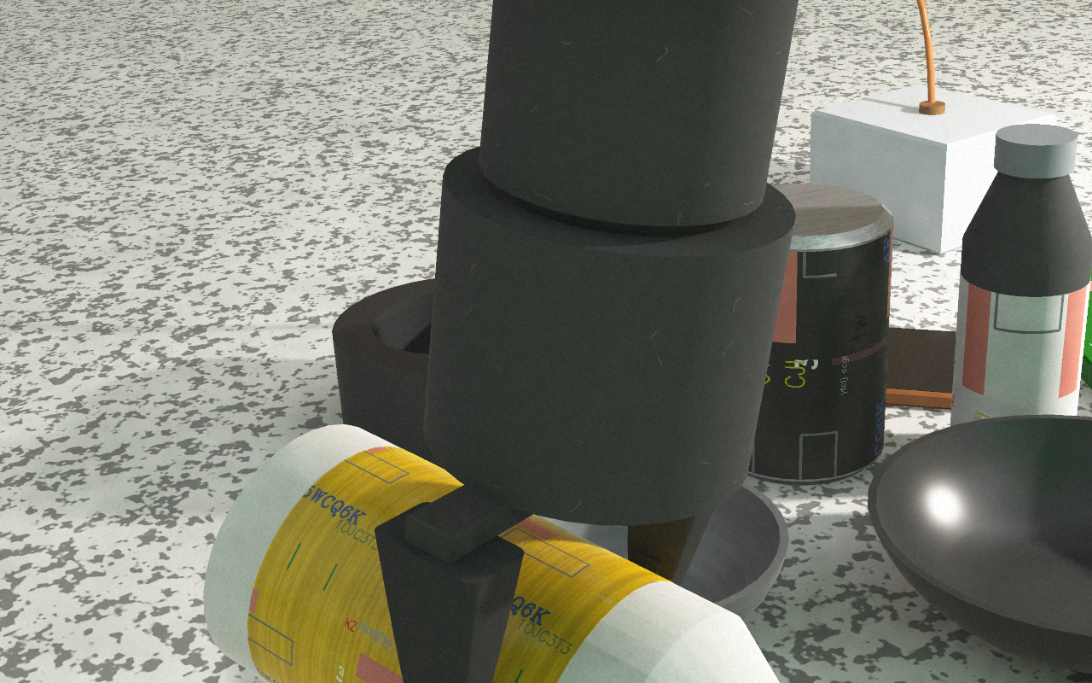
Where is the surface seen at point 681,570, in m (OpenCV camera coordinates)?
(0.031, 0.053, 0.338)

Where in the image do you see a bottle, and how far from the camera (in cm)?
(1024, 283), 55.9 cm

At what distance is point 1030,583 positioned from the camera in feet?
1.721

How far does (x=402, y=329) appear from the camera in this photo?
27.33 inches

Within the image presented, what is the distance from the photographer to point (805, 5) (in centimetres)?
151.8

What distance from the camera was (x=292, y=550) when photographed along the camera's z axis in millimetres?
322

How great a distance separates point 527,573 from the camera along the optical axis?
0.995ft

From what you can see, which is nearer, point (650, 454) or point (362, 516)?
point (650, 454)

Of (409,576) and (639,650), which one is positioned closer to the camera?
(409,576)

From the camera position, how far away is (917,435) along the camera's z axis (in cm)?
64.0

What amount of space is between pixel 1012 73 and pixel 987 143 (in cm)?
42.0

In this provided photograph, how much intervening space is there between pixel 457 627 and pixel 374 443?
0.094 m

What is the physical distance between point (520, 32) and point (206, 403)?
1.642 ft

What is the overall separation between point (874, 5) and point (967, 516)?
1.048 m

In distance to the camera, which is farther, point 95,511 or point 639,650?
point 95,511

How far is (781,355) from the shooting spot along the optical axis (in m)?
0.580

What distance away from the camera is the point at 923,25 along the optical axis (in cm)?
88.6

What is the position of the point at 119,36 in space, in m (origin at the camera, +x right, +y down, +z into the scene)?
(-0.459, -0.328, 1.564)
